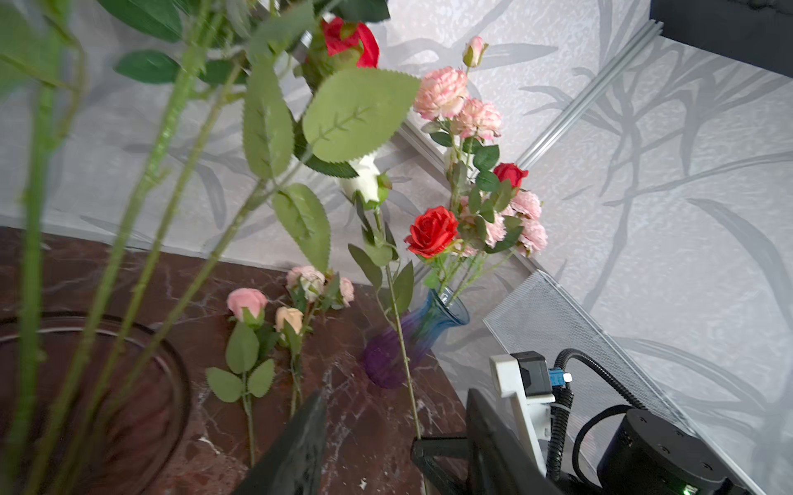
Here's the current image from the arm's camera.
Q1. Once the photo is flipped left to right, which side of the frame holds the thick green stem near (103,375), left or right?
A1. right

Q2. Would pulling the purple vase near (425,322) toward the thick green stem near (103,375) mean dragging it to the left in the image?
A2. yes

Q3. Judging sizes from this photo as if everything were the same distance away, would you overestimate or underestimate the size of the purple vase near (425,322) relative to the thick green stem near (103,375)?
A3. underestimate

